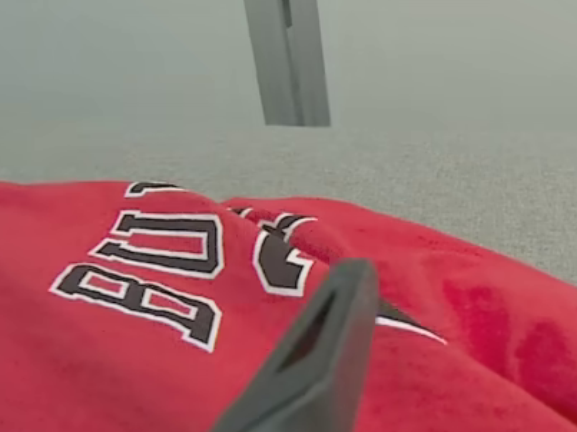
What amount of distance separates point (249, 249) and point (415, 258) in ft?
0.21

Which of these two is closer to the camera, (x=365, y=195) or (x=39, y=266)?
(x=39, y=266)

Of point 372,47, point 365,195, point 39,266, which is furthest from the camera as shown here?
point 372,47

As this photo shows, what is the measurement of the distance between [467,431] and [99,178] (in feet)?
1.01

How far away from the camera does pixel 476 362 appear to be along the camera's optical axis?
22.7 centimetres

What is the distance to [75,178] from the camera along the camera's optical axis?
464 mm

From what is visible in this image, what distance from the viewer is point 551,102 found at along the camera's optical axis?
0.74 metres

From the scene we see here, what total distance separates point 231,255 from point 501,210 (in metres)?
0.16

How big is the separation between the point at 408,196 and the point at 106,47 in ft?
1.83

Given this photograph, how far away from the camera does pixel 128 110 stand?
2.916ft

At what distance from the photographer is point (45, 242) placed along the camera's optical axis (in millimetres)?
308

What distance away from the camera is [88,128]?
54.8 centimetres

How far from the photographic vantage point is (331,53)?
78.8cm

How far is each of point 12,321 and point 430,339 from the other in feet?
0.49

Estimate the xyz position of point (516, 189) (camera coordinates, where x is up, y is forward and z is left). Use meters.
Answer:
(0.016, 0.397, -0.131)

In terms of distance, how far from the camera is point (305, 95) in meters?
0.82

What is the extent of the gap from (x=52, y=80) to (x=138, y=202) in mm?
621

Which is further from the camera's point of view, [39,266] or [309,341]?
[39,266]

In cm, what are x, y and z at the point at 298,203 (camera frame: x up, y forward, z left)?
(0.5, 32.7, -0.6)

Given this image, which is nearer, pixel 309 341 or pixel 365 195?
pixel 309 341

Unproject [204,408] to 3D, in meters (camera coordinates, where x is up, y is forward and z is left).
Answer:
(-0.060, 0.237, 0.025)

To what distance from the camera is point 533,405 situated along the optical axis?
0.21 meters

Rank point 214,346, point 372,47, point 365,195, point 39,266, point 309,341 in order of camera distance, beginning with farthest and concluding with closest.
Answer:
point 372,47
point 365,195
point 39,266
point 214,346
point 309,341
